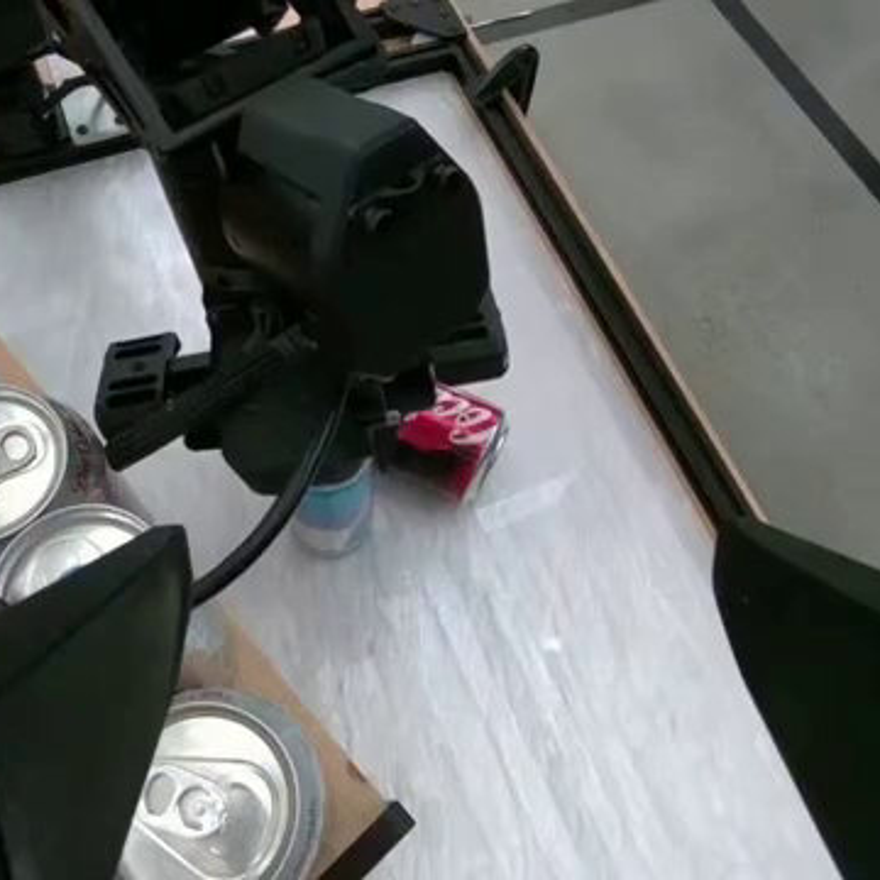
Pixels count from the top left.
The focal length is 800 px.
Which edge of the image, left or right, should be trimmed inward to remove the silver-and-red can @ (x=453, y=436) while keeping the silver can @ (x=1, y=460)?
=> right
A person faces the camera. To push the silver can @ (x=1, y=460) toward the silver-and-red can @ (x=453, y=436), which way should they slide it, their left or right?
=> left
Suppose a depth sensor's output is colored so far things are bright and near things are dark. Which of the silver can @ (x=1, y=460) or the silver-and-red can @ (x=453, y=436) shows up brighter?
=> the silver-and-red can
